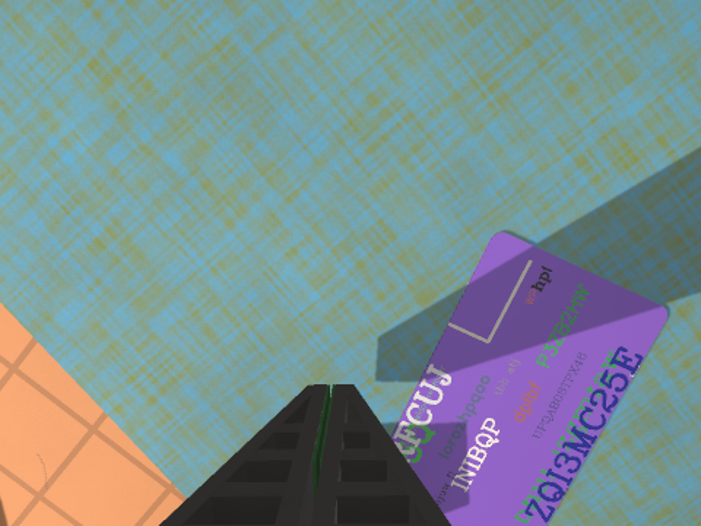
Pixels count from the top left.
- Distance of the card at (x=522, y=385) from the lens?
1: 41.2cm
2: 12.2cm
3: 75.7cm
4: 22.4cm
- 2: 12.2cm
- Give the depth of the spot at (x=107, y=399) relative to the camera.
1: 2.7cm
2: 6.0cm
3: 13.0cm
- 3: 13.0cm
- What's the z-distance of the spot at (x=640, y=212) from the camera?
1: 11.4cm
2: 5.7cm
- 1: 11.4cm
- Find the depth of the spot at (x=145, y=488).
1: 13.6cm
2: 7.9cm
3: 4.6cm
- 1: 13.6cm
- Give the depth of the spot at (x=650, y=145) relative to the camera.
1: 2.0cm
2: 11.2cm
3: 3.5cm
4: 6.3cm
- 2: 11.2cm
- distance camera the spot at (x=525, y=504)
1: 89.8cm
2: 46.8cm
3: 24.4cm
4: 12.7cm
- 4: 12.7cm
